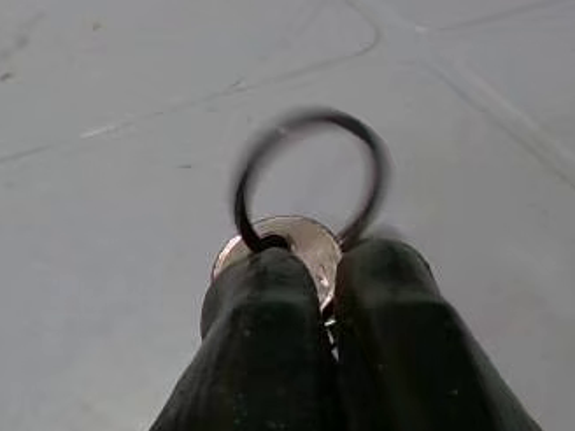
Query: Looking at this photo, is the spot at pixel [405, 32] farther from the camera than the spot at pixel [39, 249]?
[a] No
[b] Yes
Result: b
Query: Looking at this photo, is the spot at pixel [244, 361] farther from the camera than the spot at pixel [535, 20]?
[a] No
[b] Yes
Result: a
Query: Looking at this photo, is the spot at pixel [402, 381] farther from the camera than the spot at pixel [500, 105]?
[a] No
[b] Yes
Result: a
